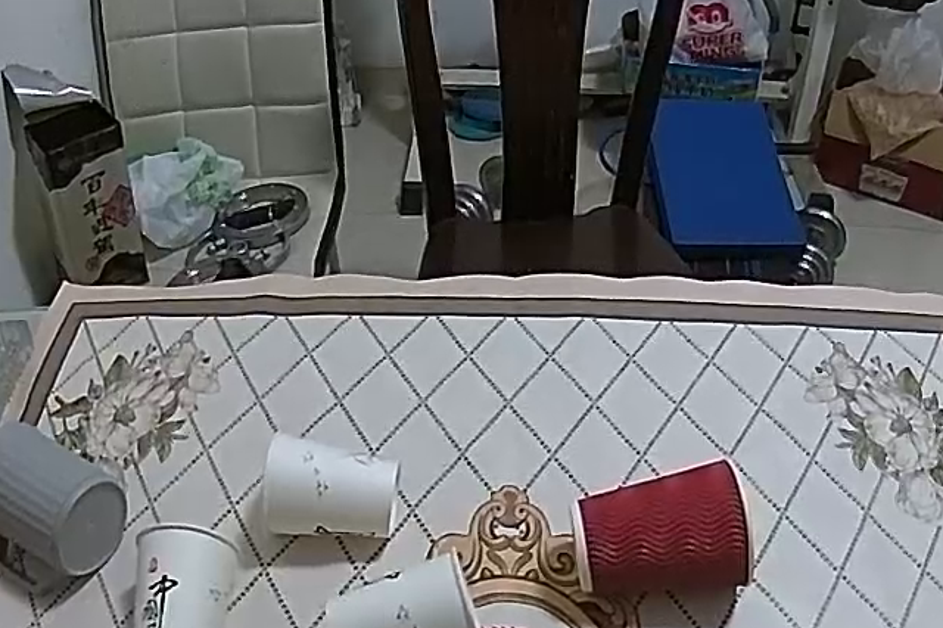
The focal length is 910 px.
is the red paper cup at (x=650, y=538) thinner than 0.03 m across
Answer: No
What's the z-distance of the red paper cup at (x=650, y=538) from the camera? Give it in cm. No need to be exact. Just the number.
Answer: 56
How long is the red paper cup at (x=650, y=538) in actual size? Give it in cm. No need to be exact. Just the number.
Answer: 11
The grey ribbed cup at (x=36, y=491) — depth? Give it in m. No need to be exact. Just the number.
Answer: 0.53
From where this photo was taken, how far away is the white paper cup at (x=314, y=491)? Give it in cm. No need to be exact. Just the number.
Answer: 57
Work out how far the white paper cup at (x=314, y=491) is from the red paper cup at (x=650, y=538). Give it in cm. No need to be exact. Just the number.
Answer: 22
